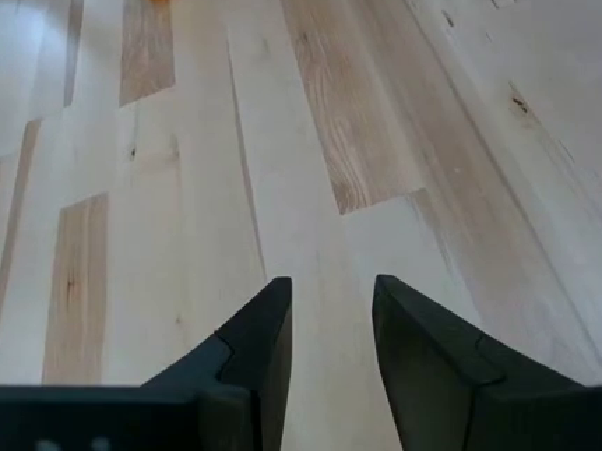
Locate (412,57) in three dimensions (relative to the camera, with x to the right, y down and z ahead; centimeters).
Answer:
(6.4, -9.7, 26.4)

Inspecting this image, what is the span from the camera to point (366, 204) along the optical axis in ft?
0.749

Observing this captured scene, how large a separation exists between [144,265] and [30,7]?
0.372 m

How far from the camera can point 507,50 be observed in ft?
0.806

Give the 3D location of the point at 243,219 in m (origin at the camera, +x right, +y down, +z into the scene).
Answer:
(-0.031, -0.003, 0.247)

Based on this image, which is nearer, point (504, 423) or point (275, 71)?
point (504, 423)

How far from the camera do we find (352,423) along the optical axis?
0.183m

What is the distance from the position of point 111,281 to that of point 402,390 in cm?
21.1

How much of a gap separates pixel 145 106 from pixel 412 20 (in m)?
0.186

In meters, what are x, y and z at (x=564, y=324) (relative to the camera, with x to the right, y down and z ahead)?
(0.101, 0.038, 0.177)

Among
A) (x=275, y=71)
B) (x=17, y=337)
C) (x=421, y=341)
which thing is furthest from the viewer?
(x=275, y=71)

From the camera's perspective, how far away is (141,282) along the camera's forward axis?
0.247 meters

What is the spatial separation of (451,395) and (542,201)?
163 mm

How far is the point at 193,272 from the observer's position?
240mm

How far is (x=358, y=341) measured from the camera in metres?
0.198

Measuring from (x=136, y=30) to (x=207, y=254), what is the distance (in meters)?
0.234

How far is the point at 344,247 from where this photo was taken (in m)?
0.220

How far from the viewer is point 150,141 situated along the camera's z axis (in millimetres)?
300

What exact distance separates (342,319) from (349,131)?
10.5cm

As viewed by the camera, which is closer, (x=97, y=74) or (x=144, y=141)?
(x=144, y=141)

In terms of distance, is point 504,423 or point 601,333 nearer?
point 504,423

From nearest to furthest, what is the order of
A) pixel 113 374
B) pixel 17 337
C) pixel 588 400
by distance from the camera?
pixel 588 400 < pixel 113 374 < pixel 17 337

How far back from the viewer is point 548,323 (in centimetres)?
17.9
